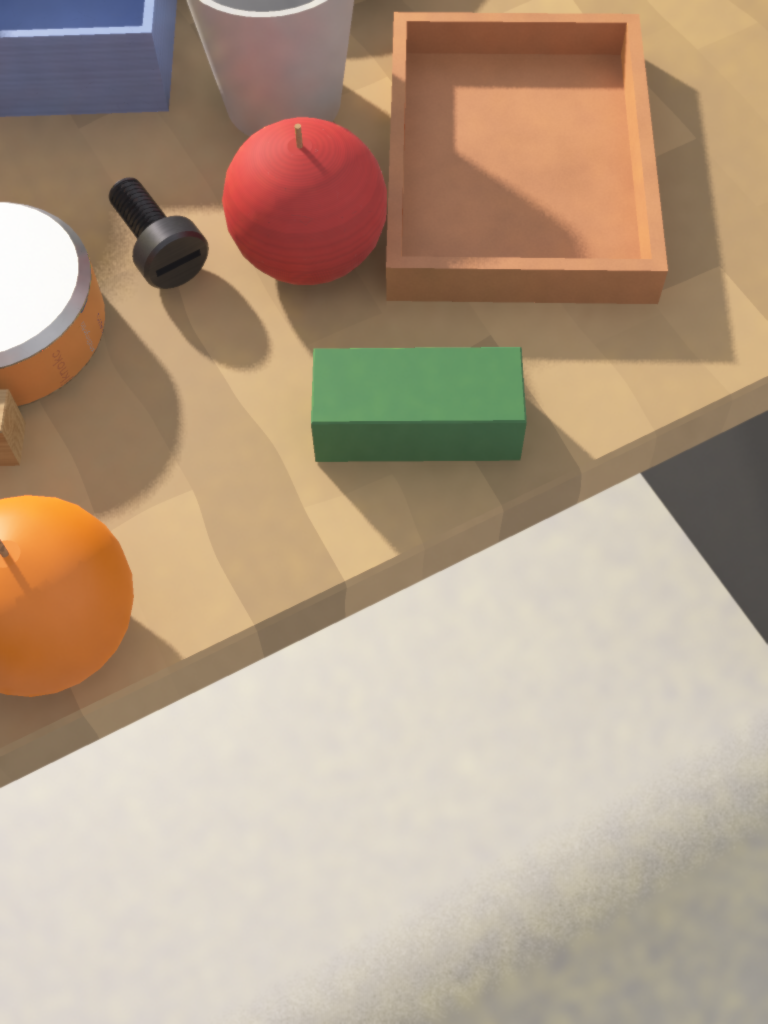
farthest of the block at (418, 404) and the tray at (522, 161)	tray
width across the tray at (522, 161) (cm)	11
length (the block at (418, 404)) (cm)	8
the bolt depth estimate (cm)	49
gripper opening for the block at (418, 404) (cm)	4
